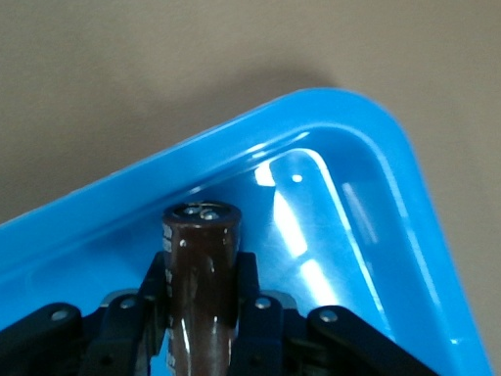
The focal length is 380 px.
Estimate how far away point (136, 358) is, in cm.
8.7
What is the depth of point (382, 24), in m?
0.16
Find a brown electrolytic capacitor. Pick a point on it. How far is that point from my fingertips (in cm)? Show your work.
Where the fingertips would meet: pixel (204, 288), depth ≈ 16.4 cm
Brown electrolytic capacitor: pixel (202, 231), depth ≈ 13.2 cm
Ahead = object depth - fingertip depth = 13.2 - 16.4 = -3.2 cm
Right of the fingertips ≈ 0.1 cm
Down from the fingertips ≈ -3.2 cm
Distance = sqrt(ahead^2 + right^2 + down^2) = sqrt((-3.2)^2 + 0.1^2 + (-3.2)^2) = 4.5 cm
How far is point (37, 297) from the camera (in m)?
0.15
